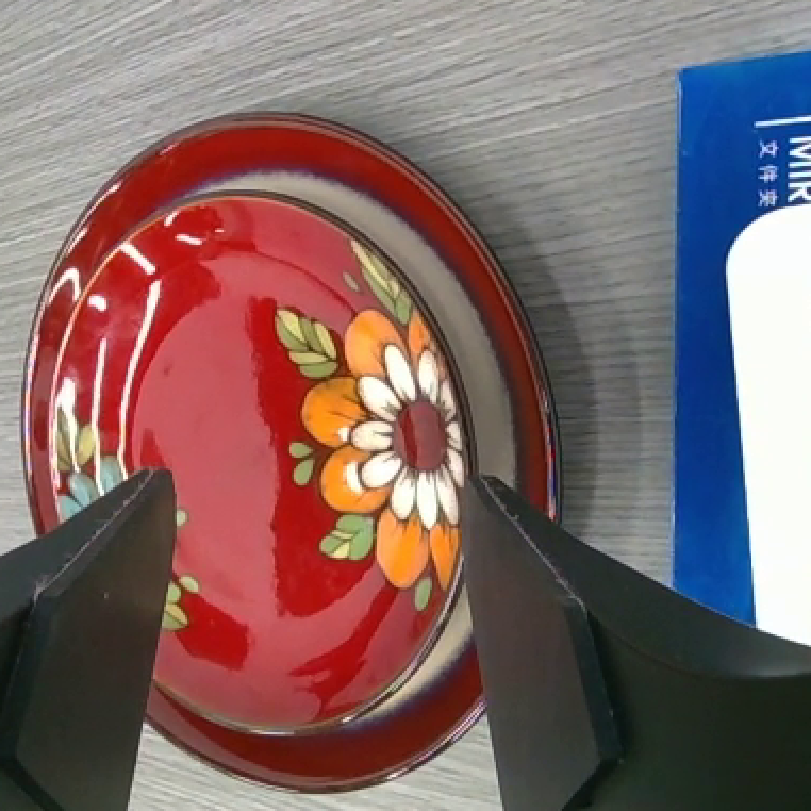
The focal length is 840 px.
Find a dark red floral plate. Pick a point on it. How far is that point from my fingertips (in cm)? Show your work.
Where the fingertips would meet: at (313, 493), depth: about 14.9 cm
Dark red floral plate: at (279, 324), depth: about 24.2 cm
Ahead = object depth - fingertip depth = 24.2 - 14.9 = 9.3 cm
Right of the fingertips: about -1.1 cm
Down from the fingertips: about -3.8 cm
Straight-line distance = sqrt(ahead^2 + right^2 + down^2) = sqrt(9.3^2 + (-1.1)^2 + (-3.8)^2) = 10.1 cm
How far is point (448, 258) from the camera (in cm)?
20.6
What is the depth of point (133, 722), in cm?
12.0
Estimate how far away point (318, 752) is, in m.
0.24
